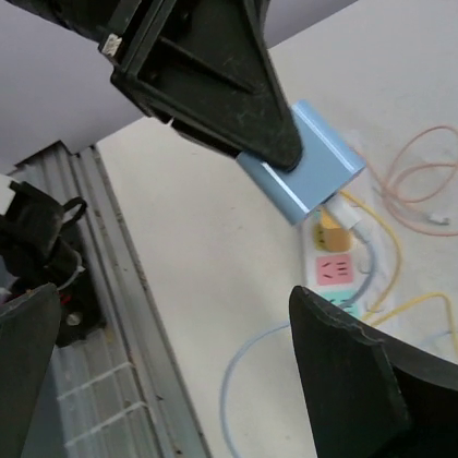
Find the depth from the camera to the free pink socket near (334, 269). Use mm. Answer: 420
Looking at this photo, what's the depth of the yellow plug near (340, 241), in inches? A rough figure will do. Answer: 16
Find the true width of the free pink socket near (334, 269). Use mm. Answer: 34
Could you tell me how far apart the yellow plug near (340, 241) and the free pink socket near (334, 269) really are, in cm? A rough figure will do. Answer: 3
